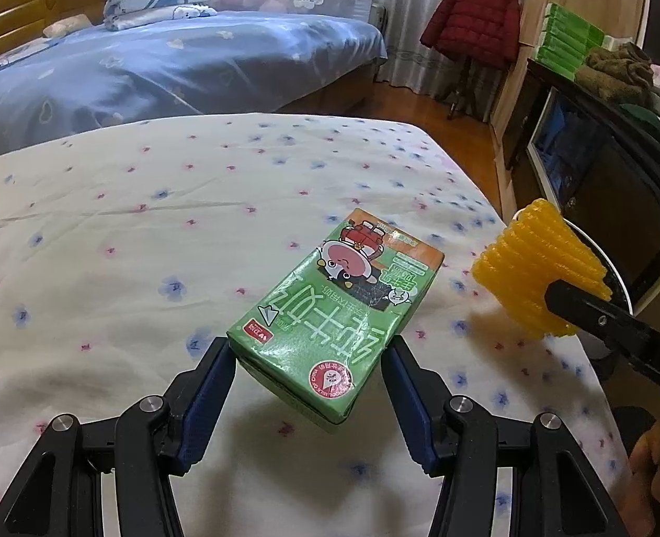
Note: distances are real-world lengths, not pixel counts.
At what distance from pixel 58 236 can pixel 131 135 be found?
0.17 m

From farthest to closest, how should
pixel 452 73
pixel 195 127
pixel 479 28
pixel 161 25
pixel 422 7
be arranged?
pixel 452 73 → pixel 422 7 → pixel 479 28 → pixel 161 25 → pixel 195 127

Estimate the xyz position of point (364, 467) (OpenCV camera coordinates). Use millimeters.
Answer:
(17, 91, 128)

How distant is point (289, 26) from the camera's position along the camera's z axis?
80.2 centimetres

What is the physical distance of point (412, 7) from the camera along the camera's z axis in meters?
1.78

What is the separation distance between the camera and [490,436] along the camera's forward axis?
64 millimetres

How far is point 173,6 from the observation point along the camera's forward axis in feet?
3.71

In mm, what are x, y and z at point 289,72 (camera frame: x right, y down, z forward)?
(-105, -549, 785)

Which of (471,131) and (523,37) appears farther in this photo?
(471,131)

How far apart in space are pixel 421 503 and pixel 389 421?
4.6cm

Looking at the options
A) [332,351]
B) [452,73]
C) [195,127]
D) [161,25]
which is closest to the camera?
[332,351]

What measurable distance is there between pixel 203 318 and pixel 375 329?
0.334 feet

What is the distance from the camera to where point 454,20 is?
1.57 meters

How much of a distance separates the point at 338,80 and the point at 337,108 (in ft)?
0.55

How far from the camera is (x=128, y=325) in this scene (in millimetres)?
153

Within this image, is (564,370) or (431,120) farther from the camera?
(431,120)

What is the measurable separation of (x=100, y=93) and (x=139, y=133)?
0.19 meters

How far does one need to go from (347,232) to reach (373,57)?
173.5 cm

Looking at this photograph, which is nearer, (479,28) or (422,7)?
(479,28)

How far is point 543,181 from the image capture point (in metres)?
0.86

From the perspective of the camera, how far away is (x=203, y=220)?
21.8 cm

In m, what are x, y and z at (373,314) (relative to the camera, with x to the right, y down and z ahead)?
(0.016, 0.016, 0.115)

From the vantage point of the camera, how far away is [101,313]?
15.3cm
